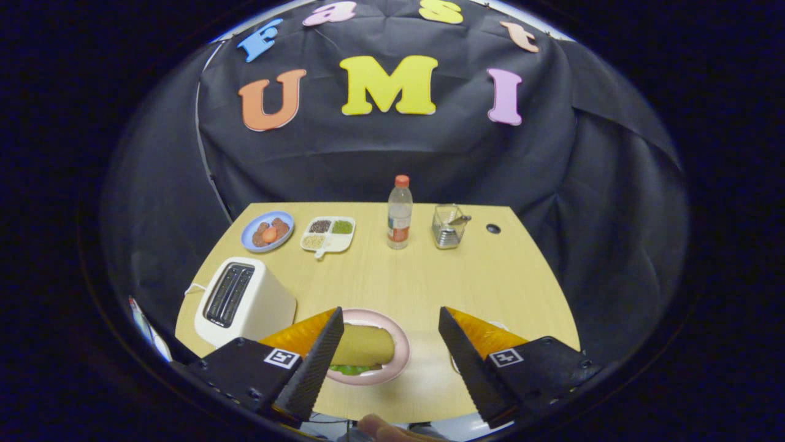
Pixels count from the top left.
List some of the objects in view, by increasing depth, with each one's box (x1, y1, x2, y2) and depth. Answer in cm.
- plastic bottle: [388, 175, 413, 249], 45.6 cm
- clear glass container: [432, 204, 466, 249], 53.3 cm
- white divided tray: [301, 216, 356, 259], 54.7 cm

